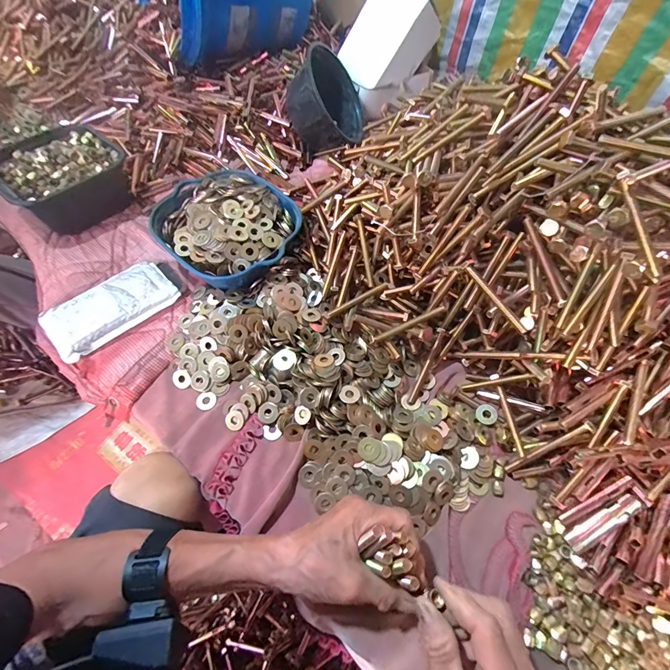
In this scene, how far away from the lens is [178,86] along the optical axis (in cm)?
69.3

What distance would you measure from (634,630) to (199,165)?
86.5 cm

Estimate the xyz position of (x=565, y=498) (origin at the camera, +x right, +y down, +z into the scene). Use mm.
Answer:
(256, 181, 392)

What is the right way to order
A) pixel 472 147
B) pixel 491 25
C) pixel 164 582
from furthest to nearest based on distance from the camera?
pixel 491 25, pixel 472 147, pixel 164 582

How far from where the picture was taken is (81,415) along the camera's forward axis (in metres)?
0.876

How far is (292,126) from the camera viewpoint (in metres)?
0.663

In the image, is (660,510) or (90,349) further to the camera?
(90,349)

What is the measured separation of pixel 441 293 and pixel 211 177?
0.396 m

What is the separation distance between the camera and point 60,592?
29.5 cm

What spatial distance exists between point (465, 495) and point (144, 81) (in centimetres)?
93.1

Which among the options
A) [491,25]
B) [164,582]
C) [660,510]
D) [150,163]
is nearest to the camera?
[164,582]

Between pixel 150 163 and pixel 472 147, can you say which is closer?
pixel 472 147

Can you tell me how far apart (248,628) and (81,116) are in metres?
1.061

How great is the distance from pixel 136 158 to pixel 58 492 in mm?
752

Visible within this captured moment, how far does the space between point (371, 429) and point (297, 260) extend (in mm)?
280

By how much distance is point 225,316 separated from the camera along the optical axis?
47.1cm

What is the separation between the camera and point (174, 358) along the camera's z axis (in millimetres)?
477

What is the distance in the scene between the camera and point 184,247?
47.7 cm

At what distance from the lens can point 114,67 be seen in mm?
748

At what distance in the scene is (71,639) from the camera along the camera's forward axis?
0.355 meters

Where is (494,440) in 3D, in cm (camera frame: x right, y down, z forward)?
(19.5, 12.9, 43.2)

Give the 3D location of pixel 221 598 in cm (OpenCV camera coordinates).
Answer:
(-22.8, 53.2, 71.1)

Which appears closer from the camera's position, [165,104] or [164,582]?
[164,582]
